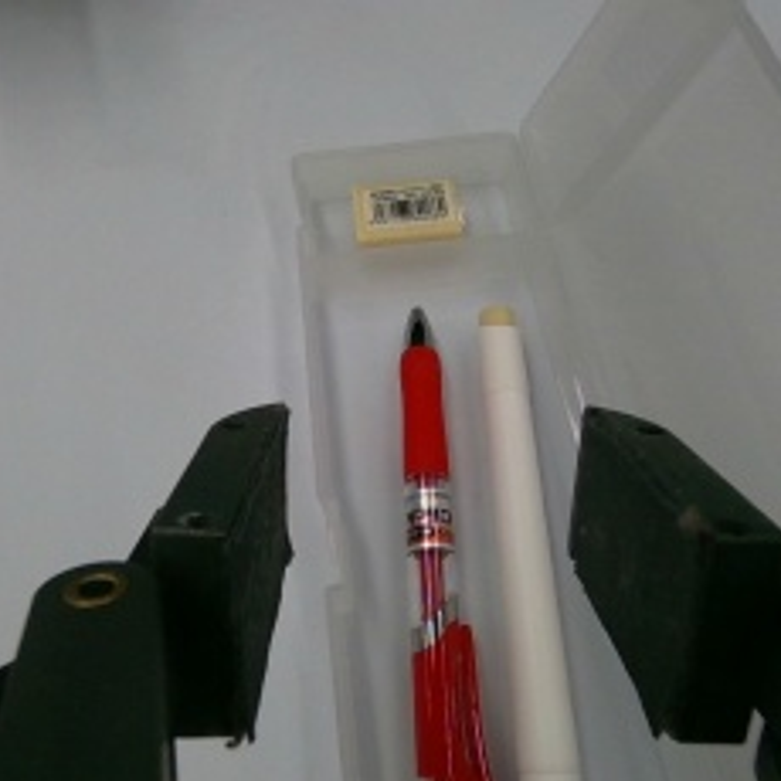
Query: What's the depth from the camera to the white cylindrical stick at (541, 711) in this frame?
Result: 157 millimetres
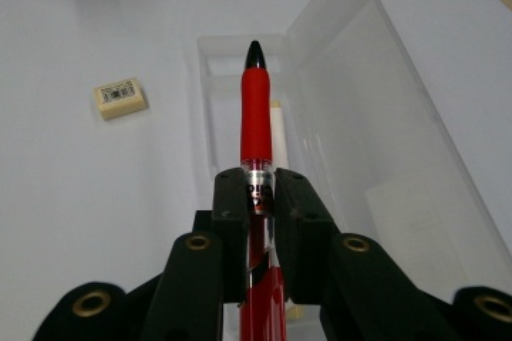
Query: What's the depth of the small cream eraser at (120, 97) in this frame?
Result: 223 millimetres
